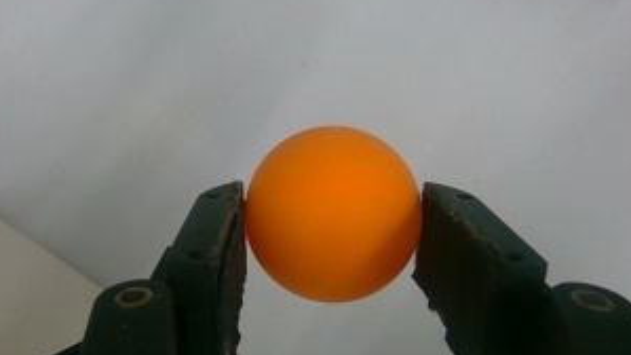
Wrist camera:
What does the smooth orange ball @ (332, 195) measure across (inches)? Number only.
1.4
